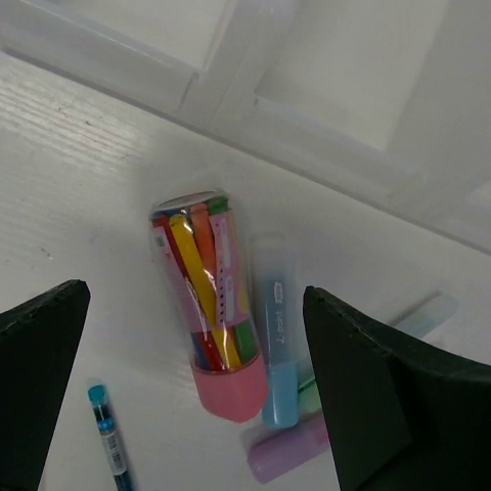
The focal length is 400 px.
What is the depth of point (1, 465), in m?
0.092
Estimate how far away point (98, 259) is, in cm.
23.3
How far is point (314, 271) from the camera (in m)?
0.253
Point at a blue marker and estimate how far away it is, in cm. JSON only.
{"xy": [273, 276], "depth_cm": 24.0}
